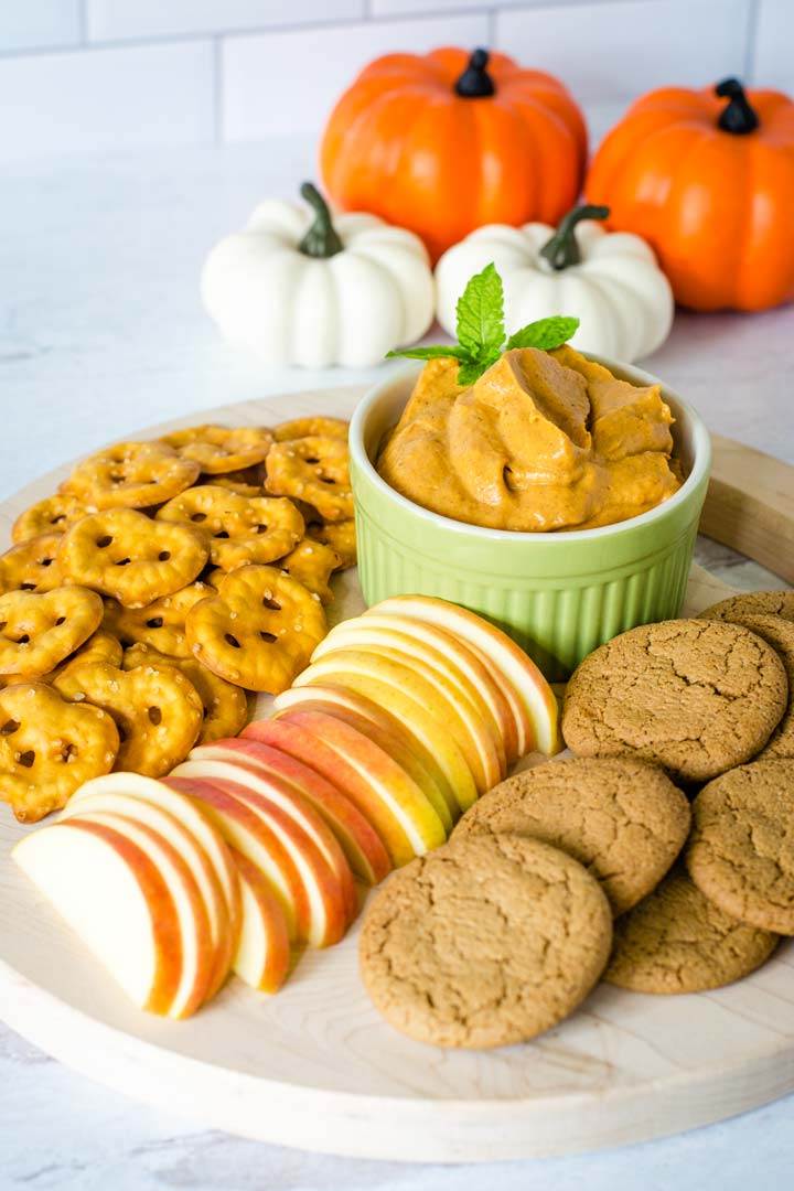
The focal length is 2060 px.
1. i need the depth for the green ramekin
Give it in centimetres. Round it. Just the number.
50
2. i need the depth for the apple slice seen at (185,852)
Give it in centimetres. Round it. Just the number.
44
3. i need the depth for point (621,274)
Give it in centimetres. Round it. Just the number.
66
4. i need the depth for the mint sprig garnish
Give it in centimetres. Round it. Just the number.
54
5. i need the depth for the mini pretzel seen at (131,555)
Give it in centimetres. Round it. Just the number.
54
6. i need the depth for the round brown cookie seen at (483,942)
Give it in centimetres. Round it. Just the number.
43
